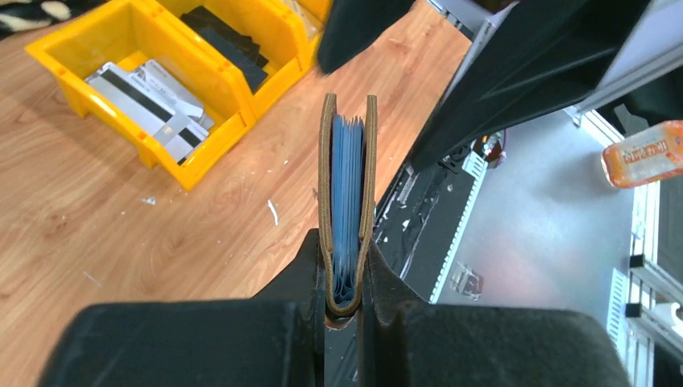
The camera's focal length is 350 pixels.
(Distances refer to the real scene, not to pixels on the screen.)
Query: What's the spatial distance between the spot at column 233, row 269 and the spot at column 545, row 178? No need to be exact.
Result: 60 cm
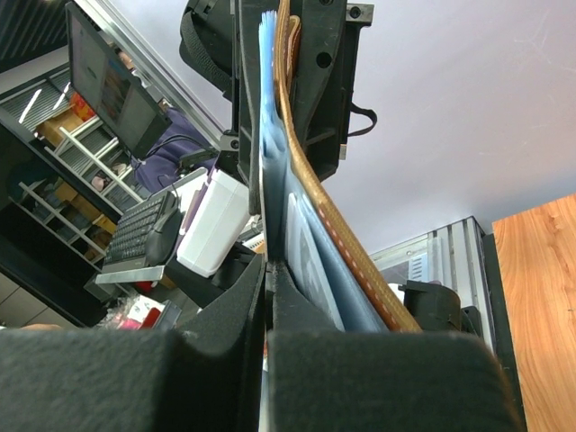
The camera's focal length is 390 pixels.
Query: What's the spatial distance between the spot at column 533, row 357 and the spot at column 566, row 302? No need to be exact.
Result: 9 cm
